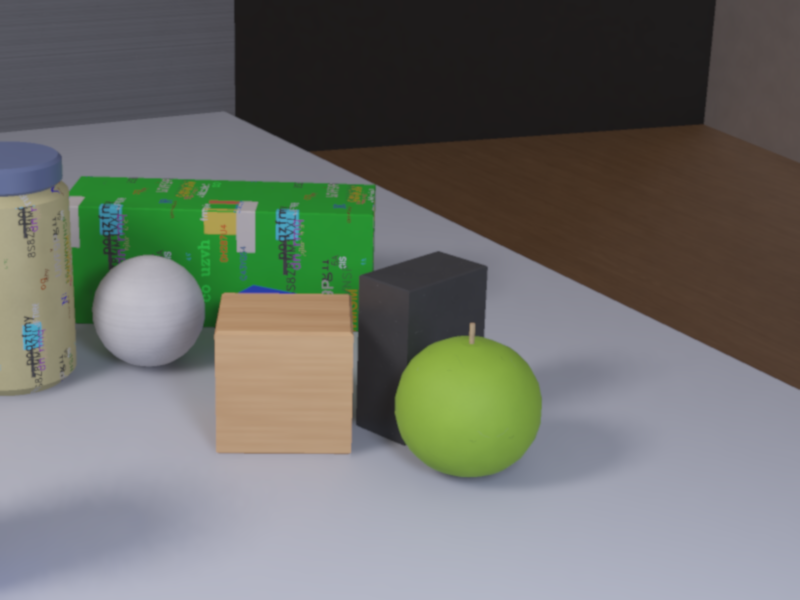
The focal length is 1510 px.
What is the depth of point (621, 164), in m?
4.001
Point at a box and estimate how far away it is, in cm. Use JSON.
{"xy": [410, 325], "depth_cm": 76.3}
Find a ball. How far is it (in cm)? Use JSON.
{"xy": [148, 311], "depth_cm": 84.1}
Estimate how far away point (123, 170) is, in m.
1.288
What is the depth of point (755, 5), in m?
4.188
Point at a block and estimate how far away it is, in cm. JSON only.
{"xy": [284, 374], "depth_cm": 75.6}
